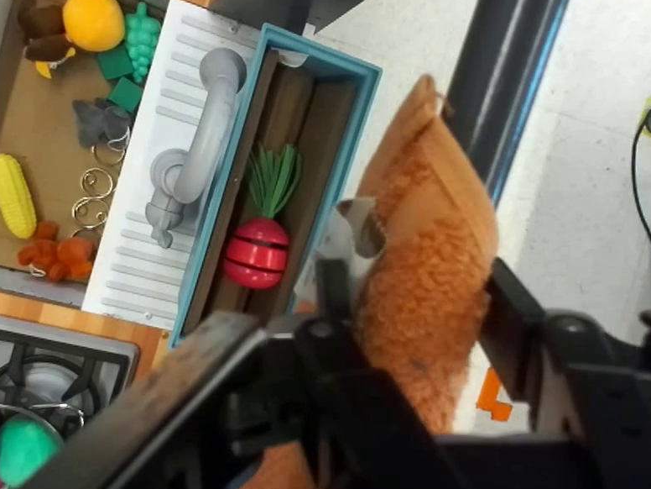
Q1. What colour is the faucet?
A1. The faucet is grey.

Q2. Estimate depth: the spot at (512, 63). (Unit: centimetres)
A2. 15.3 cm.

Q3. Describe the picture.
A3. A black gripper holds a fuzzy orange cloth beside a toy kitchen with a grey faucet, a stove and assorted toy food.

Q4. How far off is the towel at (433, 281) from whoever took this picture (centimetres)?
A4. 15.0 cm.

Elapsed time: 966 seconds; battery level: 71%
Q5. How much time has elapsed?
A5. The elapsed time is 966 seconds.

Q6. Is the distance from the camera to the spot at (518, 428) greater than the distance to the spot at (414, 31)? Write 1 for yes and 0 for no.
A6. 1

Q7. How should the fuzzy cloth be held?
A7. Grip it firmly by a thick fold and lift it slowly so it doesn't slip or snag on anything nearby.

Q8. Tell me the distance from the viewpoint to the spot at (576, 133). (Unit: centimetres)
A8. 146.6 cm.

